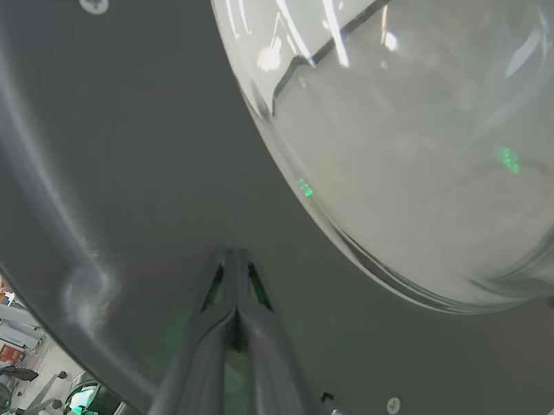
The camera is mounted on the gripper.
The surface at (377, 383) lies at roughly 0.123 m from the camera.
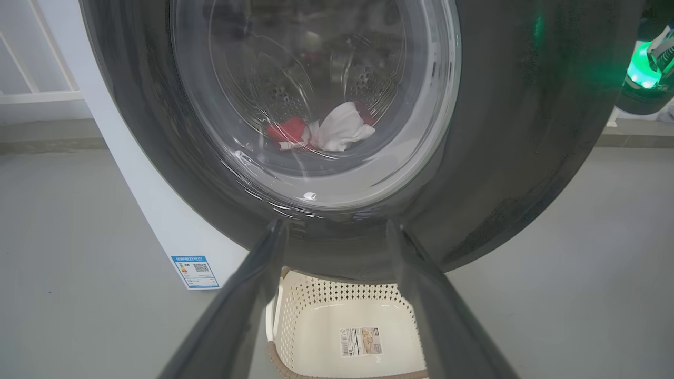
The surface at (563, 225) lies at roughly 0.770 m from the camera.
